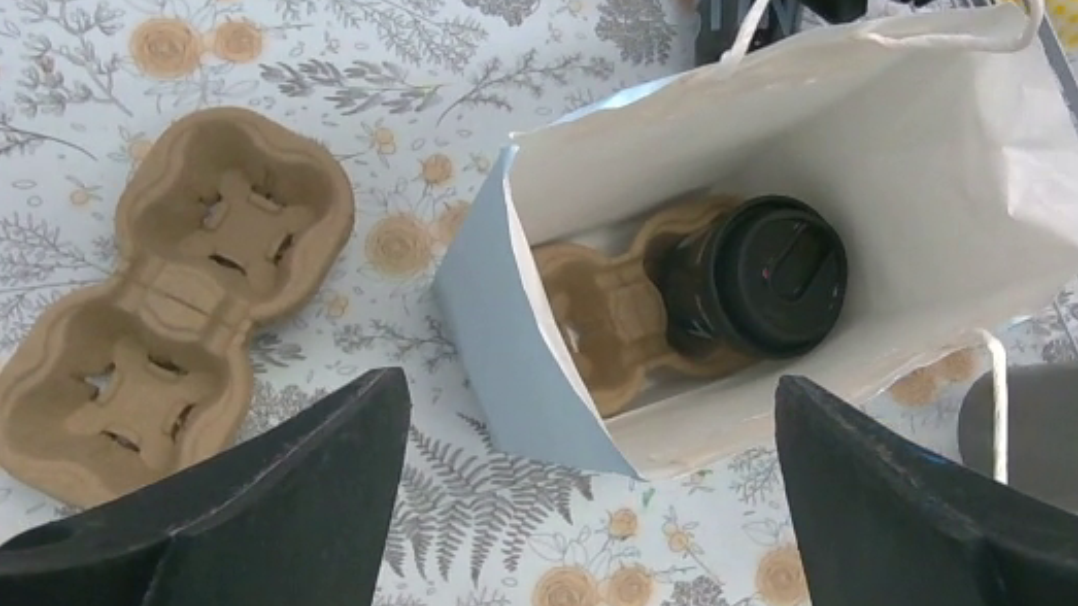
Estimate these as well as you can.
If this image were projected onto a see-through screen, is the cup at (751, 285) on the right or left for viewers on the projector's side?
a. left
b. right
b
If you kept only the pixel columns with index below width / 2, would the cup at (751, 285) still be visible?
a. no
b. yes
a
